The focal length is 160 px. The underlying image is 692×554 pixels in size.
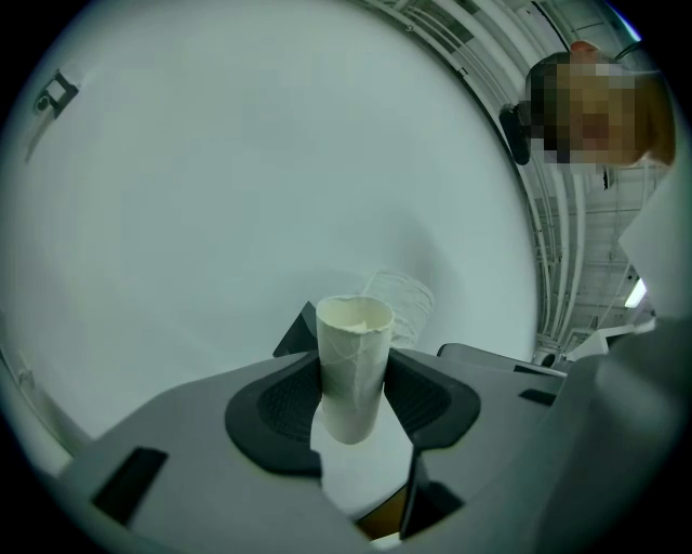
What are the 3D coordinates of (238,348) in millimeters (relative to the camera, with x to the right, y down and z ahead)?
(-152, 103, 190)

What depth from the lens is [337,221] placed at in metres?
0.245

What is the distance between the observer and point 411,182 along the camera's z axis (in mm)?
309

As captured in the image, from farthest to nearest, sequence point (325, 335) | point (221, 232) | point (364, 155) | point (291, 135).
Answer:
1. point (364, 155)
2. point (291, 135)
3. point (221, 232)
4. point (325, 335)

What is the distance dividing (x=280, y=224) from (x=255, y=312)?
4.91 inches

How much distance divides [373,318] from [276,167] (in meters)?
0.244

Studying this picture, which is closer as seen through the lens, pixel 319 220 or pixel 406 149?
pixel 319 220

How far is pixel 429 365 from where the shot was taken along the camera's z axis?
2.56 inches

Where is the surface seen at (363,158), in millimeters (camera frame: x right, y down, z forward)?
(29, -212, 259)

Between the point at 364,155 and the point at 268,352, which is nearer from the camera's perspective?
the point at 268,352

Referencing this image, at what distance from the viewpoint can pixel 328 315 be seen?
0.089 m

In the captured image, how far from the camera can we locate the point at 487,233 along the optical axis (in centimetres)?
48.3

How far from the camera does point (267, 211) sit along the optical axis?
202 mm

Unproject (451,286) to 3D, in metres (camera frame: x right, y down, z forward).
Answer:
(0.269, 0.029, 0.382)

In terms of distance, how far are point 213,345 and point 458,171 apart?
71.2cm

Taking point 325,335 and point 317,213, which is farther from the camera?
point 317,213

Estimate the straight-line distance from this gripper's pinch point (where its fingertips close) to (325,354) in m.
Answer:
0.040

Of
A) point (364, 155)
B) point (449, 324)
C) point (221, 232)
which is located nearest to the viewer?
point (221, 232)

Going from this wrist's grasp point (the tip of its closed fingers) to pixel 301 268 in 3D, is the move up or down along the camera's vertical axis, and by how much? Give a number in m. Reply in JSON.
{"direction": "up", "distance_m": 0.062}

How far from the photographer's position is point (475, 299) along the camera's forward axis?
0.448m

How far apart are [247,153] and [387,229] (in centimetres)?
26.0

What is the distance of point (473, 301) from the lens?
1.446ft

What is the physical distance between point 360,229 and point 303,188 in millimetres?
110

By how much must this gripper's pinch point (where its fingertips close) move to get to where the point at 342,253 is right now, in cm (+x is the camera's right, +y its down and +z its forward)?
(-1.7, -8.6, 14.0)

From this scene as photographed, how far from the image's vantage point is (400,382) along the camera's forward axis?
73mm

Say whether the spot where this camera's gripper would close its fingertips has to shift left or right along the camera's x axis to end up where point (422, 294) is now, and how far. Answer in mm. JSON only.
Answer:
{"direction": "right", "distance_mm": 89}

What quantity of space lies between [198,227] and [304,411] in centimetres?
23.7
